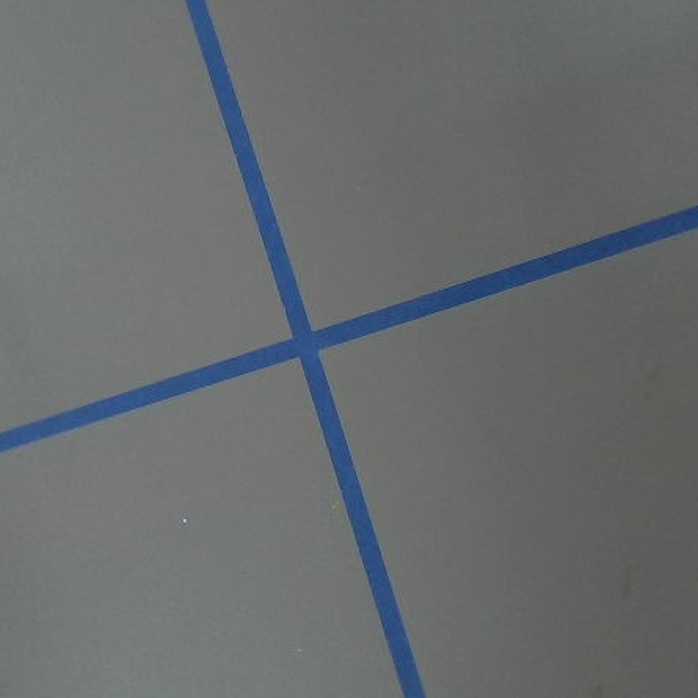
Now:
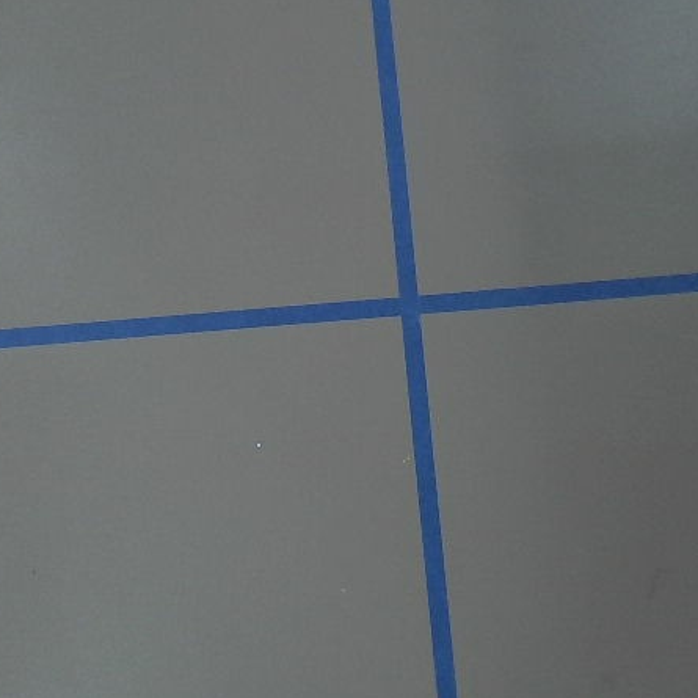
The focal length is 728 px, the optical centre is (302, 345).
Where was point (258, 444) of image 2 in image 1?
[185, 519]
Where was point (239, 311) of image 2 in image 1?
[137, 389]
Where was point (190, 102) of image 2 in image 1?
[43, 189]
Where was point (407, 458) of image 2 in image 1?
[336, 503]
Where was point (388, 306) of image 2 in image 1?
[284, 350]
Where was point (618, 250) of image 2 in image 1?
[513, 234]
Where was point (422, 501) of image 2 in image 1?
[362, 543]
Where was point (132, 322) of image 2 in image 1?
[38, 423]
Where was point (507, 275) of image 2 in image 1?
[399, 289]
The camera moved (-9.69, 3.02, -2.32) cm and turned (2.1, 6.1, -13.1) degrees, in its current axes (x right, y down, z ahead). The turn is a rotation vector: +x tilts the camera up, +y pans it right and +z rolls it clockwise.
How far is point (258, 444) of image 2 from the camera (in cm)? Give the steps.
In image 1: (185, 519)
Lens distortion: small
With the camera's turn undone = (185, 519) rotated by (-2.1, -6.1, 13.1) degrees = (62, 511)
Parallax in x = 62 − 258 = -196 px
Pixels from centre = 62 − 302 = -240 px
Depth = (focal length × move right − pixels from centre × move ahead) / parallax = (728 × (-9.69) − (-240) × (-2.32)) / (-196) = (-7054.32 − 556.8) / (-196) = -7611.12 / (-196) = 38.8 cm
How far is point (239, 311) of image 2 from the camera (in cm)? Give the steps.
In image 1: (137, 389)
Lens distortion: small
With the camera's turn undone = (137, 389) rotated by (-2.1, -6.1, 13.1) degrees = (44, 369)
Parallax in x = 44 − 239 = -195 px
Pixels from centre = 44 − 302 = -258 px
Depth = (focal length × move right − pixels from centre × move ahead) / parallax = (728 × (-9.69) − (-258) × (-2.32)) / (-195) = (-7054.32 − 598.56) / (-195) = -7652.88 / (-195) = 39.2 cm
